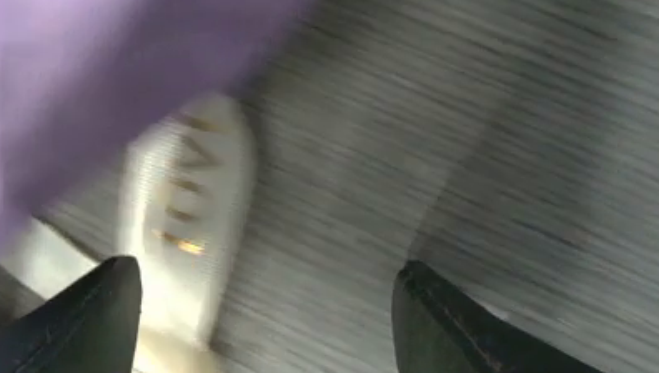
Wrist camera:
Input: how about point (42, 10), is it farther than 130 mm from the camera
Reply YES or NO.
Output: NO
Input: How far into the scene is point (553, 297), counting from the camera, in millimetres? Leave out the unit.
Output: 143
Input: As seen in the photo, which lies farther from the camera: point (370, 52) or point (185, 357)?
Output: point (185, 357)
Input: What depth would a depth sensor at the camera report for point (343, 94), in millimetres? Leave out the unit.
Output: 142
Input: What's the depth of point (411, 242) in this frame, in millimetres? Leave out the unit.
Output: 149
Input: Find the depth of point (624, 210). [millimetres] Leave out the unit.
Output: 133
